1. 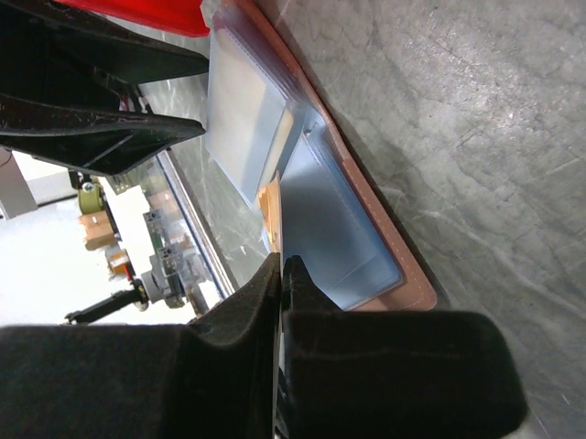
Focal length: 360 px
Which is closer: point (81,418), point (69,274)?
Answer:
point (81,418)
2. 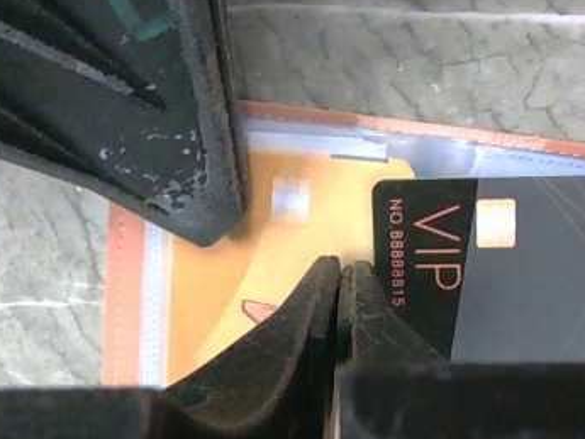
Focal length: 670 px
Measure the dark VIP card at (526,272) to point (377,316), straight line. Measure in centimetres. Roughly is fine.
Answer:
6 centimeters
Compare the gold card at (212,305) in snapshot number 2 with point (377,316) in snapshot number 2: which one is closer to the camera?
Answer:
point (377,316) in snapshot number 2
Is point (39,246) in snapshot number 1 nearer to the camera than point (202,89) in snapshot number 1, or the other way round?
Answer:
point (202,89) in snapshot number 1
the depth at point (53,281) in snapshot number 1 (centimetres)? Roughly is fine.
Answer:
283 centimeters
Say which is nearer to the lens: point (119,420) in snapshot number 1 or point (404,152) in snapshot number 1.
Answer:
point (119,420) in snapshot number 1
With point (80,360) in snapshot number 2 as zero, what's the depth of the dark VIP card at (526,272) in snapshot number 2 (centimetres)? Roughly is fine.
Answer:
-4 centimeters
